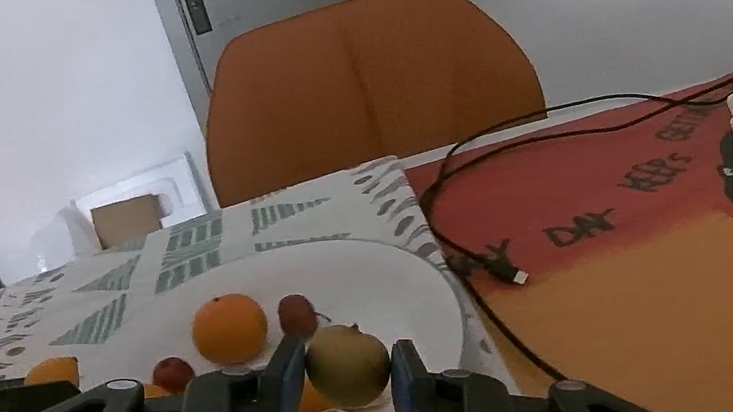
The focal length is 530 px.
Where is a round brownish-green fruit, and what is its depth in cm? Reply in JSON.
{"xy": [349, 367], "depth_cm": 12.4}
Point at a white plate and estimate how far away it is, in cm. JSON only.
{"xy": [377, 287], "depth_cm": 28.2}
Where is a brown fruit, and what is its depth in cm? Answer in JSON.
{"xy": [294, 312], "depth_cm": 28.4}
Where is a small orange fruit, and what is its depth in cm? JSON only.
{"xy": [227, 328], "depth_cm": 27.5}
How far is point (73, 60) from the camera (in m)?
1.504
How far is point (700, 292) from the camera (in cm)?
23.8
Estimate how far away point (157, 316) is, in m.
0.300
